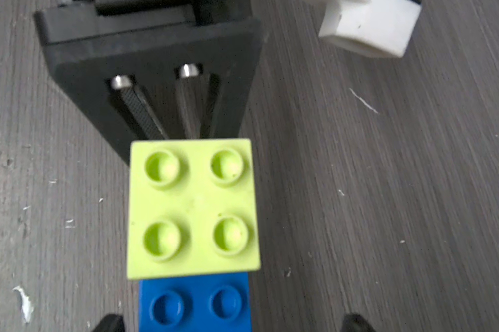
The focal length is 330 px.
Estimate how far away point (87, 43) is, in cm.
9.9
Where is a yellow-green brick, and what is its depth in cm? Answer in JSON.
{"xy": [192, 207], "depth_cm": 8.5}
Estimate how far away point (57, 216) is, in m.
0.17
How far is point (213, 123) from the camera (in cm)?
11.8
